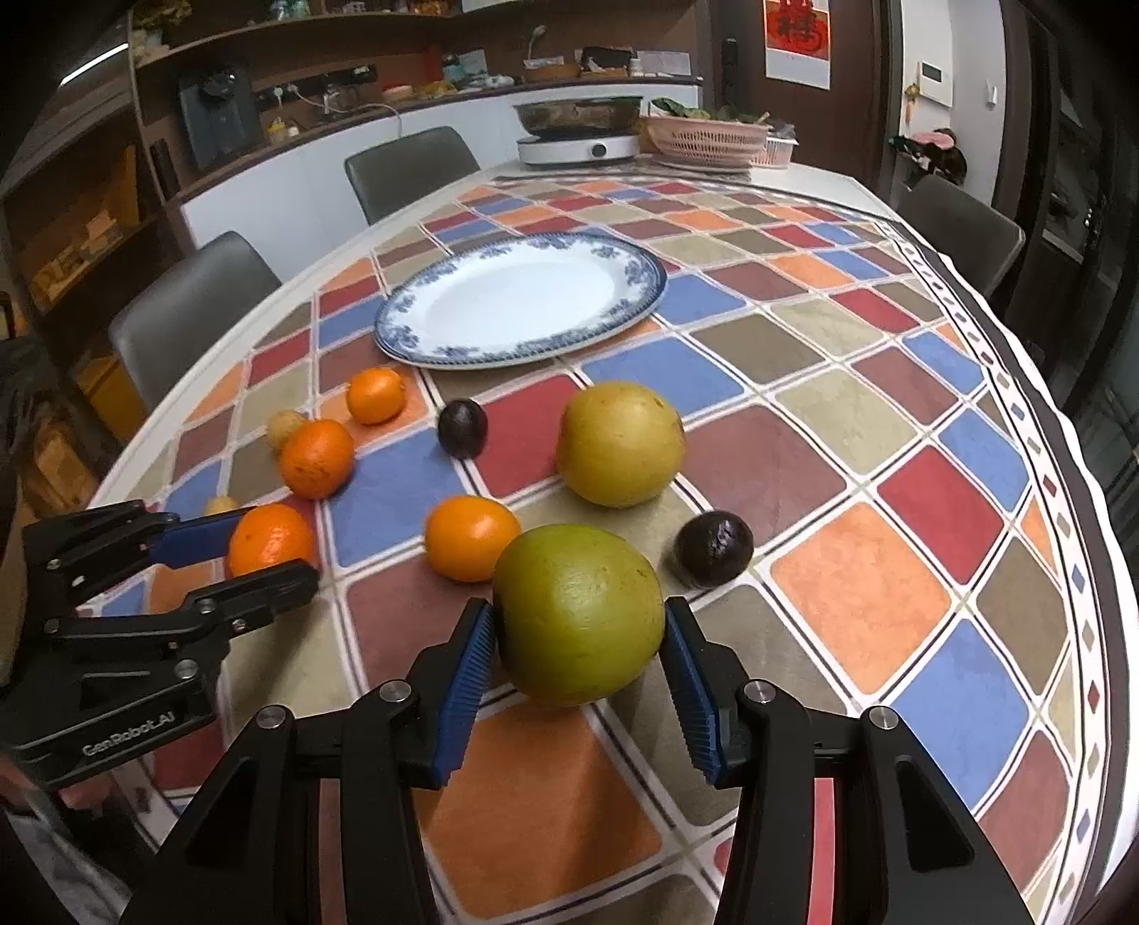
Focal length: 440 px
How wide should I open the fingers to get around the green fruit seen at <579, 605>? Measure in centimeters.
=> Looks like 4.0 centimeters.
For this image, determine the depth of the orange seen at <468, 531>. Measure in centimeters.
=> It's 14.9 centimeters away.
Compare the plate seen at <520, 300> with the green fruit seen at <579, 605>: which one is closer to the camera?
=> The green fruit is nearer the lens.
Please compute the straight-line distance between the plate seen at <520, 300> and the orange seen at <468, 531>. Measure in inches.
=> Estimated: 8.5 inches.
